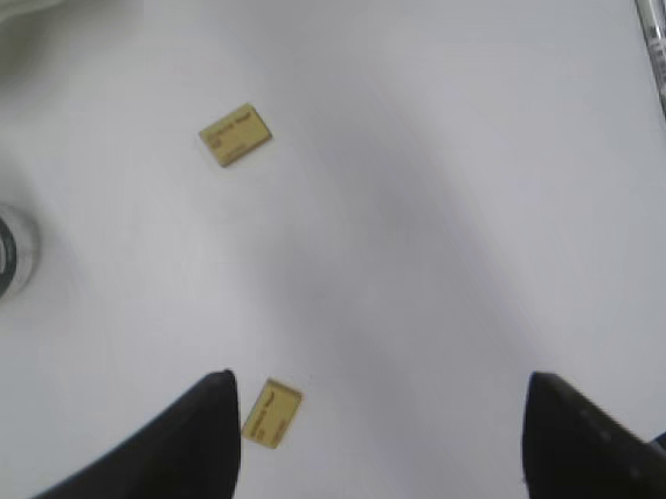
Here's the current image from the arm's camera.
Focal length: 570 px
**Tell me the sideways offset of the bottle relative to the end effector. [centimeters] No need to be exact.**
18 cm left.

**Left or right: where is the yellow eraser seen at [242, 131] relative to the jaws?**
Left.

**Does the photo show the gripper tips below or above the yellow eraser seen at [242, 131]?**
Below.

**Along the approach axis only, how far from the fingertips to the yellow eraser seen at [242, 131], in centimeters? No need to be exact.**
Approx. 21 cm.

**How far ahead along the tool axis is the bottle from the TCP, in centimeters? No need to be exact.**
Approx. 17 cm.

